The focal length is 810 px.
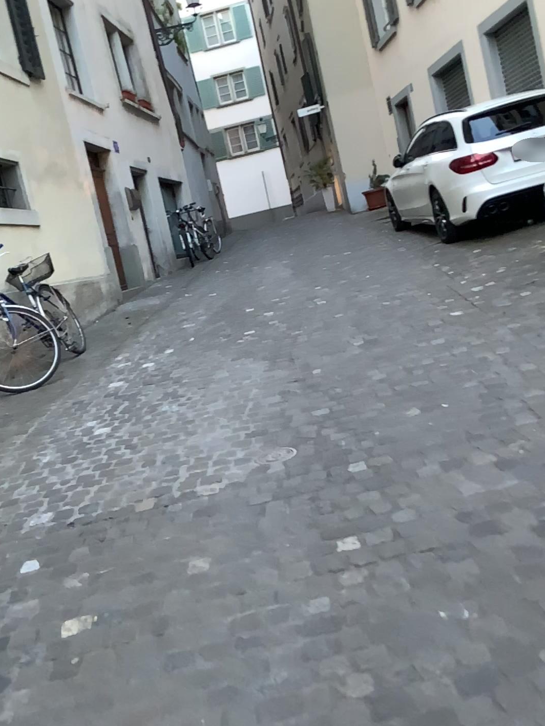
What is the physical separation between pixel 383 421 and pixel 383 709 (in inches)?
74.2

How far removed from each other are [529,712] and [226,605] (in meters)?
0.99

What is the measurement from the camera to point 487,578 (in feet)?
7.69

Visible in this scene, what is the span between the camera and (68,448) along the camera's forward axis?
432 cm

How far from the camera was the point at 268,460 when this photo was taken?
3.60m

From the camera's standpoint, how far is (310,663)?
85.4 inches

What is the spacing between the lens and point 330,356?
5.00 meters

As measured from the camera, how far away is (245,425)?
411 cm

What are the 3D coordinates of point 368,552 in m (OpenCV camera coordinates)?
(0.31, 0.60, 2.65)

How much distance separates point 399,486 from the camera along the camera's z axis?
3.05 metres

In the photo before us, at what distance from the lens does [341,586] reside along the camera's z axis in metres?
2.49

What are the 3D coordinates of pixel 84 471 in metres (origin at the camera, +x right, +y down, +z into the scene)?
(-0.90, 0.52, 3.94)

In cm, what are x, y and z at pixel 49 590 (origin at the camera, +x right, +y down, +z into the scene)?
(-77, 78, 286)

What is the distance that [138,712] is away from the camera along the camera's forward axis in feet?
7.02
